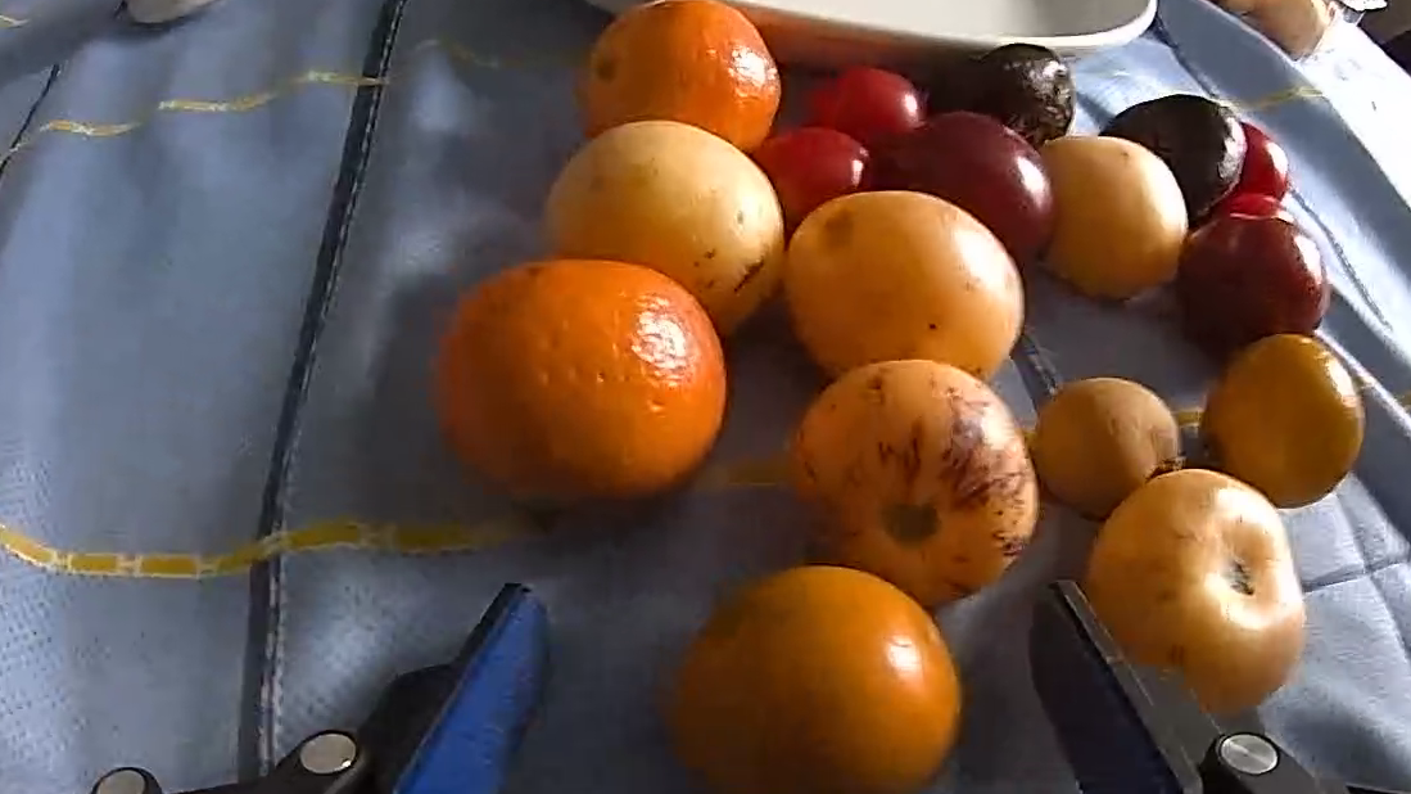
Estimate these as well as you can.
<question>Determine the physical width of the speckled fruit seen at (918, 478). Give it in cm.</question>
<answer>3.4</answer>
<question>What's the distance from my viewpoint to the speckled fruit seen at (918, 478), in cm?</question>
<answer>11.5</answer>
